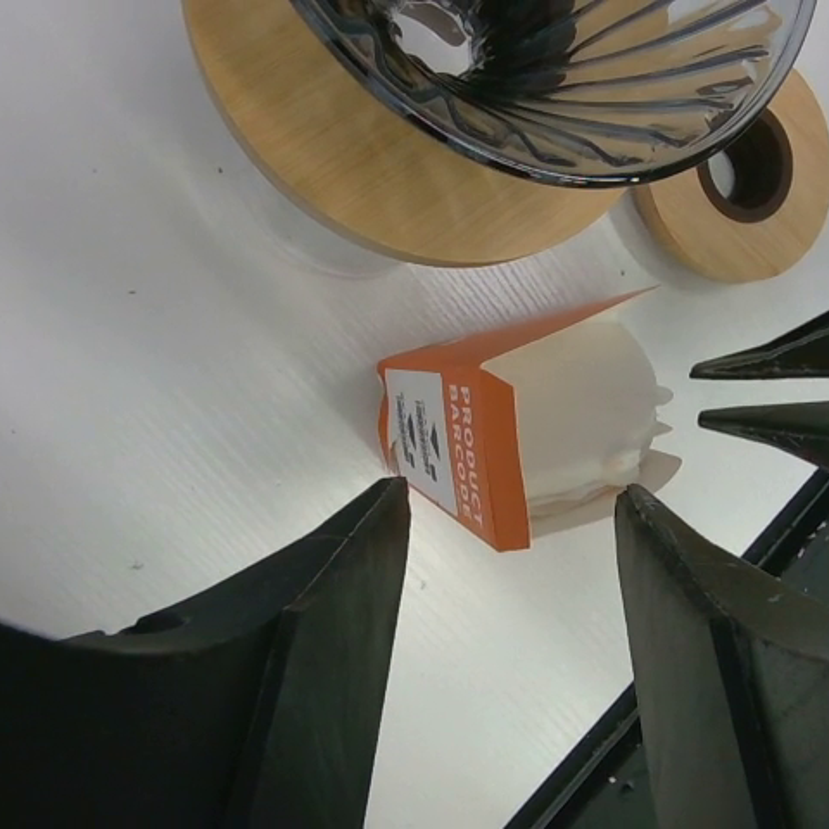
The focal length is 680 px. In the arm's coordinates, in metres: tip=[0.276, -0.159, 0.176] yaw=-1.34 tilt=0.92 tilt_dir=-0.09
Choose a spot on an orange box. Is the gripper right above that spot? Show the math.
Orange box: at (451, 410)
Going straight down, the gripper lands at: (465, 486)
Offset right in the image: about -0.001 m
Offset up in the image: about 0.020 m
Image right, in the arm's axes = (cos(yaw), sin(yaw)) = (cos(-1.34), sin(-1.34)) = (0.229, -0.973)
Image up, in the arm's axes = (-sin(yaw), cos(yaw)) = (0.973, 0.229)
Move = offset right * image right + offset up * image up = -0.001 * (0.229, -0.973) + 0.020 * (0.973, 0.229) = (0.019, 0.006) m
Goal = tip + move = (0.276, -0.159) + (0.019, 0.006) = (0.295, -0.153) m
Distance to move = sqrt(0.019^2 + 0.006^2) = 0.01992 m
Lined up (within 0.02 m)? 0.01992 < 0.02, so yes
